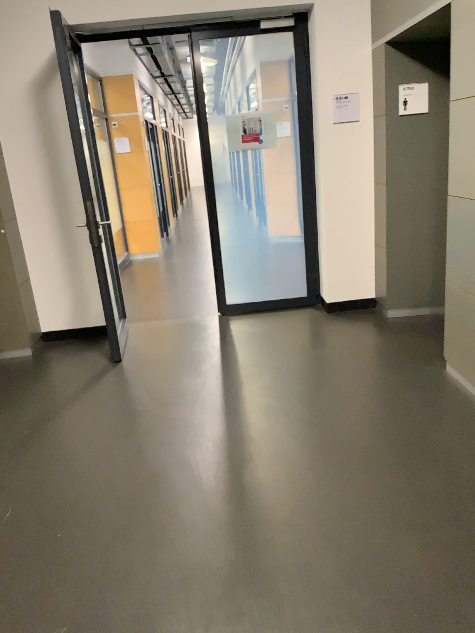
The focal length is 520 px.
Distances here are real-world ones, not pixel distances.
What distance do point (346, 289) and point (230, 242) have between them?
115 cm

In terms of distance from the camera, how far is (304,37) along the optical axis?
4.13 metres

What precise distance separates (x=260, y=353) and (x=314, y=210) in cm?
139

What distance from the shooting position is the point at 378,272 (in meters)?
4.45

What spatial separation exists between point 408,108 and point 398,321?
1636 mm

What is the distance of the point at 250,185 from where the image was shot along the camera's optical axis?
462 centimetres

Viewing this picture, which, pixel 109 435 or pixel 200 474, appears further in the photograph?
pixel 109 435

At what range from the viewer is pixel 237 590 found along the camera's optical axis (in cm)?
181

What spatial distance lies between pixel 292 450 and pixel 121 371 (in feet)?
5.46

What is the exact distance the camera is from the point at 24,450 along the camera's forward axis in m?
2.85

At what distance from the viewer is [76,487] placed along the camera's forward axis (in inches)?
97.6

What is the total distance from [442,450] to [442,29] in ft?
8.33

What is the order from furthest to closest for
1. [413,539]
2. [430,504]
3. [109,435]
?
[109,435] → [430,504] → [413,539]

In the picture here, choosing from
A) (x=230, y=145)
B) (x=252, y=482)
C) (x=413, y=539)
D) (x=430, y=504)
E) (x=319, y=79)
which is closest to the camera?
(x=413, y=539)

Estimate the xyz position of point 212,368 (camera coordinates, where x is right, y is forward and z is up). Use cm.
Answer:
(-17, 371, -42)

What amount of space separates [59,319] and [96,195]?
135 centimetres

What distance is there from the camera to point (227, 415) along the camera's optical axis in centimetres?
303

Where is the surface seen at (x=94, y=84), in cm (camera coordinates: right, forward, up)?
(-114, 419, 180)

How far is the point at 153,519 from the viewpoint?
221cm

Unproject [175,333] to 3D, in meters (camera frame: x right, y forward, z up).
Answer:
(-0.52, 4.49, -0.21)

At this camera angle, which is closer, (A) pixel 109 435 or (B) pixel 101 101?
(A) pixel 109 435

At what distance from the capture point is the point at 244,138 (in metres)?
4.46

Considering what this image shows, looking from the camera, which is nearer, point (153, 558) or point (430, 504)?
point (153, 558)
